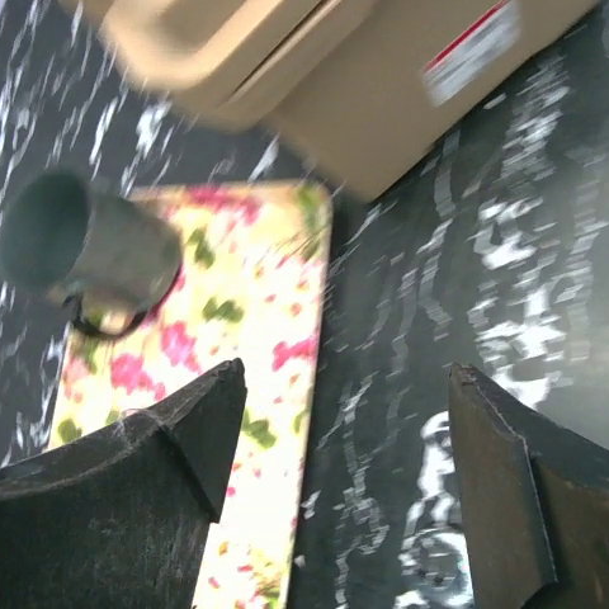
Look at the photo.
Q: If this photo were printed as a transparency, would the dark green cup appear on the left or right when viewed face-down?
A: right
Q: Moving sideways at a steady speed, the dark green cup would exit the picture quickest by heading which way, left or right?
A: left
